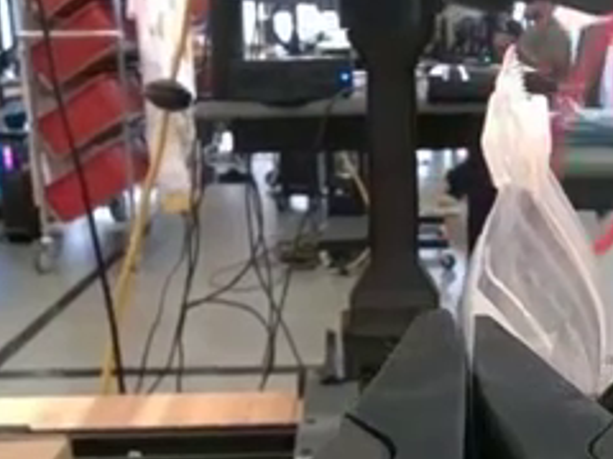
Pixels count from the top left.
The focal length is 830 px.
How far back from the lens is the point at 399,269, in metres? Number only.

0.63

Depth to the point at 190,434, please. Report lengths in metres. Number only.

0.74

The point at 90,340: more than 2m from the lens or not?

yes

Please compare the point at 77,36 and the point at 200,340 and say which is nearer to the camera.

point at 200,340

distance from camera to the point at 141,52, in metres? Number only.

3.82

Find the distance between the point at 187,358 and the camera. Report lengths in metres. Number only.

2.98

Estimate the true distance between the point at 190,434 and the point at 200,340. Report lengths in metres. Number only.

2.43

